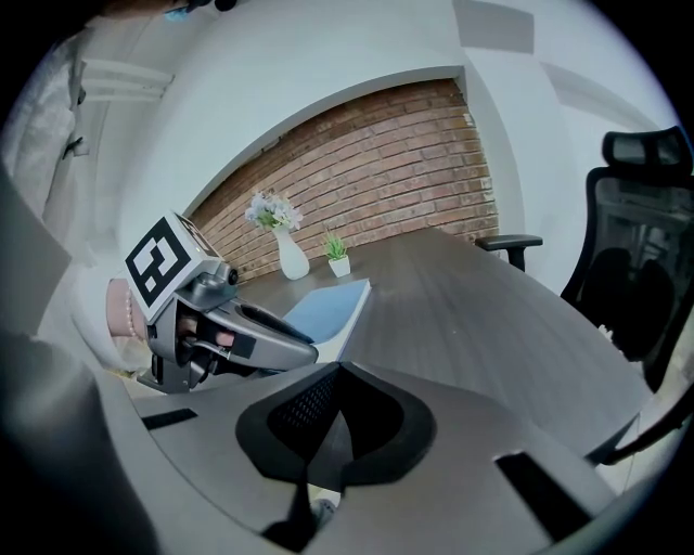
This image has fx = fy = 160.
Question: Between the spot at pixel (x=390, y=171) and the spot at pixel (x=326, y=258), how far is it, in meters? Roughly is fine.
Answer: 0.51 meters

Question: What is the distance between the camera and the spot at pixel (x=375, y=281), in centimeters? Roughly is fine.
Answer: 35 centimeters

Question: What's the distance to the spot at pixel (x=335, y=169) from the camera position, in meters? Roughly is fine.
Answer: 0.70 meters

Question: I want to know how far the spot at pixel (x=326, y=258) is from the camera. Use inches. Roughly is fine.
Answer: 31 inches

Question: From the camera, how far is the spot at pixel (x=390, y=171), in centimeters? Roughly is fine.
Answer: 65 centimeters

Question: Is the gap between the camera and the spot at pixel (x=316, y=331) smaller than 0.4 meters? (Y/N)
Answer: Y

